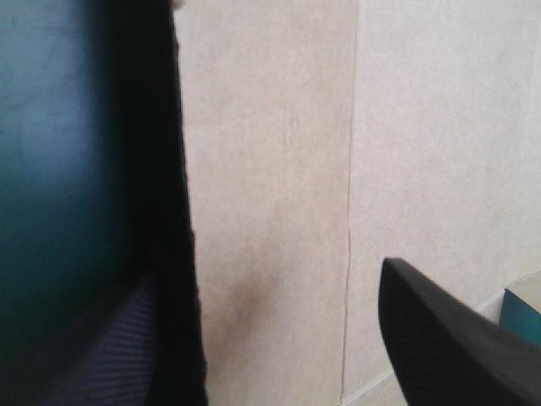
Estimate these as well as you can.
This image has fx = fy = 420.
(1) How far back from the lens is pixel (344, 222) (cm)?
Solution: Approx. 19.3 cm
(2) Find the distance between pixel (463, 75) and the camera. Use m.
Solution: Approx. 0.235 m
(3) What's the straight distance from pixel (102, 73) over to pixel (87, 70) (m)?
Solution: Approx. 0.004 m
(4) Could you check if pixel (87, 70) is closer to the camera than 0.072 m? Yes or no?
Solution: No
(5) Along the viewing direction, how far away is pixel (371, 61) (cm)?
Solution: Approx. 18.5 cm
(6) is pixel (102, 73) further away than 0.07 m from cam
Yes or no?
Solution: Yes
